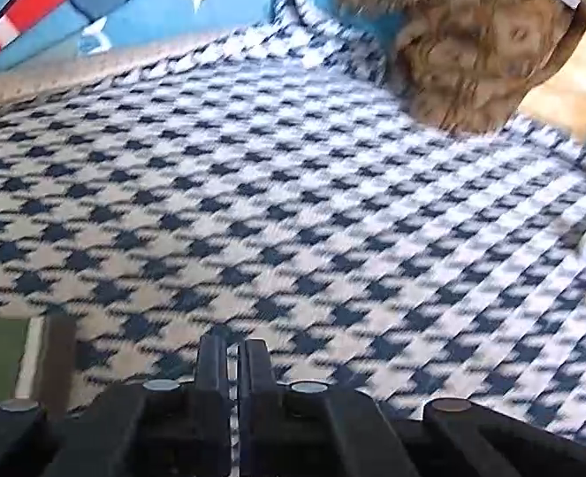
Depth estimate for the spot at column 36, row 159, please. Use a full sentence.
The depth of the spot at column 36, row 159 is 0.316 m.
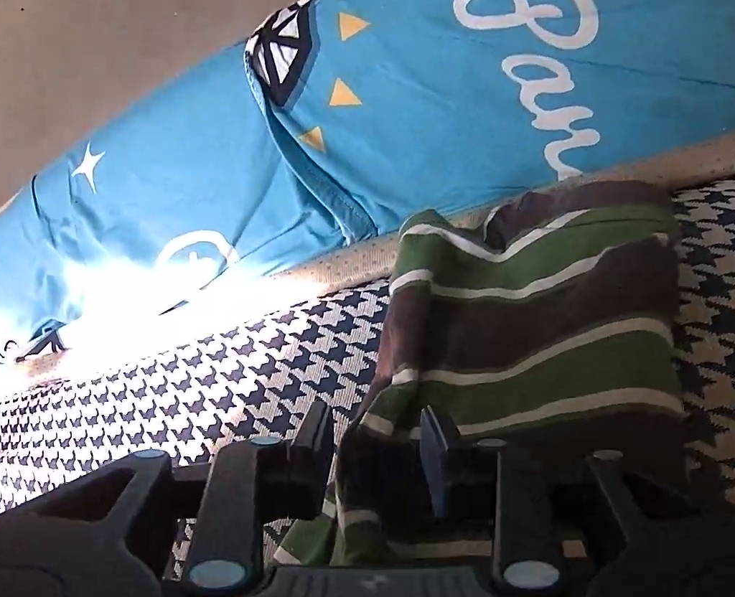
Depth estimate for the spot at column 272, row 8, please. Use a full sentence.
The depth of the spot at column 272, row 8 is 1.021 m.
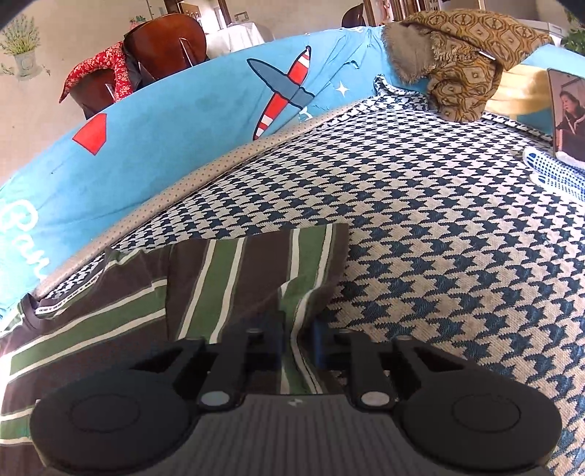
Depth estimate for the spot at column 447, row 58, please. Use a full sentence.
The depth of the spot at column 447, row 58 is 0.282 m.
